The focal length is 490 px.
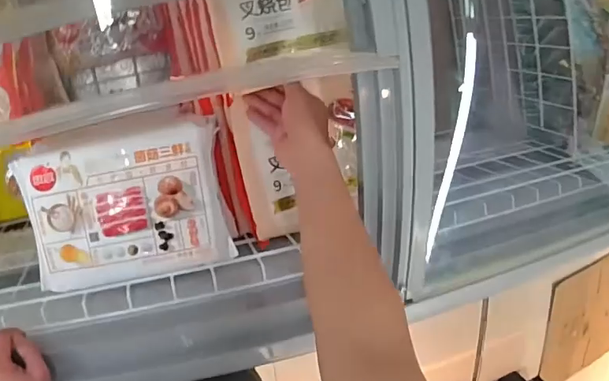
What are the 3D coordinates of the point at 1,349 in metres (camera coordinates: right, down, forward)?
(-0.317, 0.171, 0.423)

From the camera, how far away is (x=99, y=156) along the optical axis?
522 mm

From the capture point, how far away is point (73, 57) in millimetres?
842

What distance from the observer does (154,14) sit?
0.850m

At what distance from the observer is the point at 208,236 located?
58.1 centimetres

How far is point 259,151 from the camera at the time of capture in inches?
24.68

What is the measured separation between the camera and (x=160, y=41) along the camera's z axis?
0.903 metres

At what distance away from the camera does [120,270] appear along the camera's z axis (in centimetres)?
55.0

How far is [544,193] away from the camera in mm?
696

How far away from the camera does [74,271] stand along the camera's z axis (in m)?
0.534

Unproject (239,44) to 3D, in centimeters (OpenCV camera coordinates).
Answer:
(-7.1, -17.2, 55.2)
